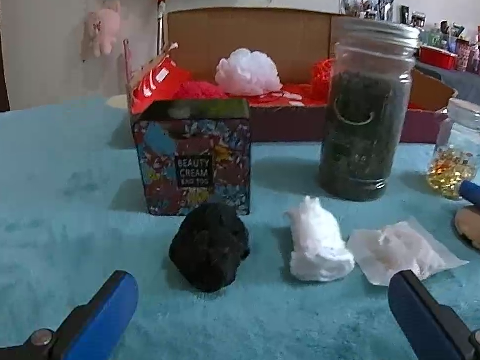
Estimate the black fuzzy pom-pom at (210, 245)'s real width, not how big it looks in the image. Report lengths in cm. Round it.
3

What distance separates the grey lid at (381, 30) from the white cotton wad at (320, 257)? Report lengths in cm. Round it.
14

hey which is further back, the black fuzzy pom-pom at (210, 245) or the grey lid at (381, 30)
grey lid

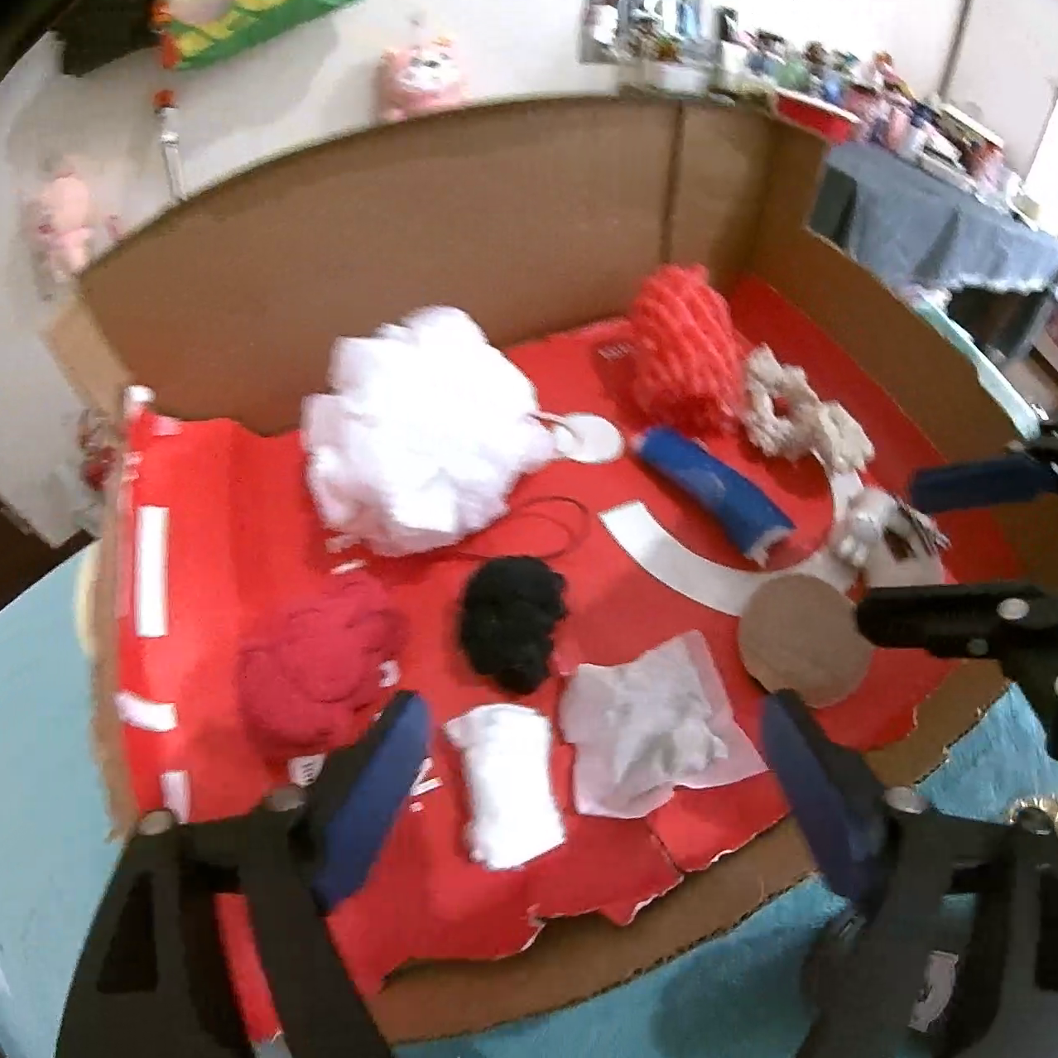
Estimate the black pom at (512, 606)'s real width, not how big it looks in the image. Report lengths in cm. Round it.
3

What distance separates the cardboard box at (526, 214) from the black pom at (512, 606)? Report lengths in cm. Round it.
18

hey which is further back, the black pom at (512, 606) or the cardboard box at (526, 214)
cardboard box

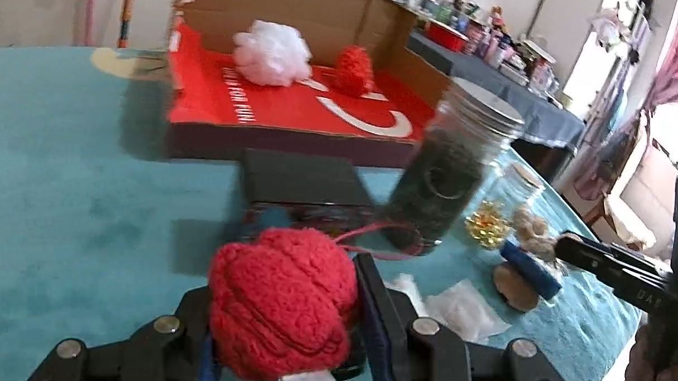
Estimate the small red knitted ball at (355, 79)'s real width, not how big it looks in the image. Report lengths in cm. Round it.
5

What distance separates the cardboard box at (228, 1) from the red knitted plush at (283, 293)? Report lengths in cm. Round it.
44

hey which is further back, the red knitted plush at (283, 293) or the small red knitted ball at (355, 79)
small red knitted ball

